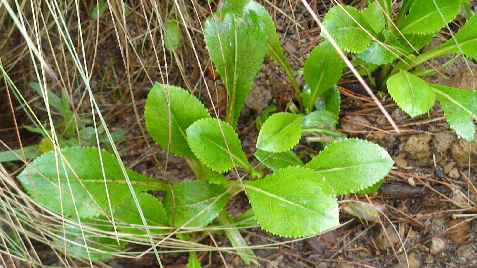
What is the true length of the leaf with toothed margin at (81,182), not its size in pixels?
[A] 2.5 centimeters
[B] 9.6 centimeters
[C] 18.7 centimeters
[D] 4.9 centimeters
-> B
What width must the gripper clear to close on the leaf with toothed margin at (81,182)?
[A] 9.2 centimeters
[B] 4.5 centimeters
-> B
how long is the small rock at (354,125)
[A] 3.3 centimeters
[B] 2.0 centimeters
-> B
The leaf with toothed margin at (81,182) is how far from the camera?
[A] 19.6 centimeters
[B] 55.1 centimeters
[C] 32.8 centimeters
-> C
Looking at the picture, what's the actual width of the stone in soil at (258,98)? (in cm)
-> 1.7 centimeters
For this image, determine the depth of the stone in soil at (258,98).
[A] 56.5 centimeters
[B] 39.7 centimeters
-> B
